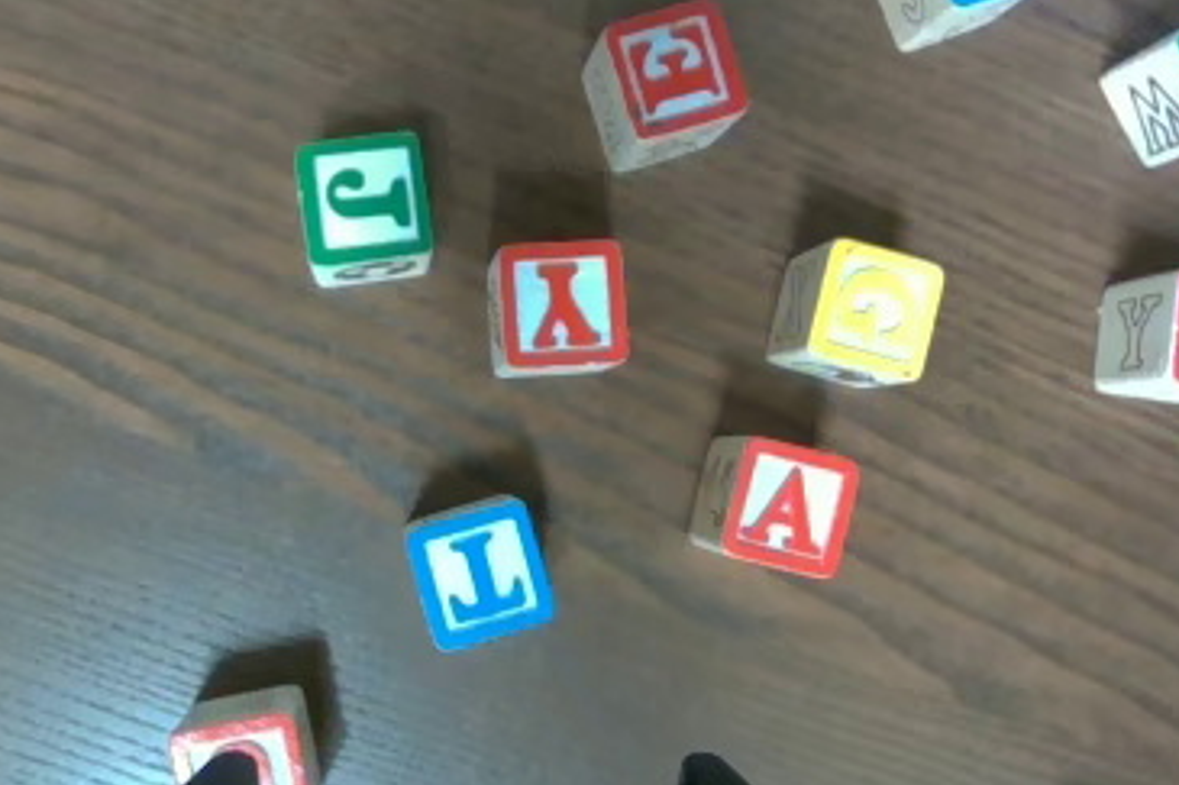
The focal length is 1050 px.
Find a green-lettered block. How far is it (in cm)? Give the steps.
Location: (360, 172)
Edges: (356, 136), (373, 278)
Apparent size = sqrt((373 - 356)**2 + (278 - 136)**2) = 143 px
Actual size ~ 3.4 cm
Distance from the camera = focal length * actual size / apparent size = 1050 * 3.4 / 143 = 25.0 cm
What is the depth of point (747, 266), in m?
0.289
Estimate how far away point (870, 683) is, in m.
0.290
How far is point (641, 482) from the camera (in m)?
0.286
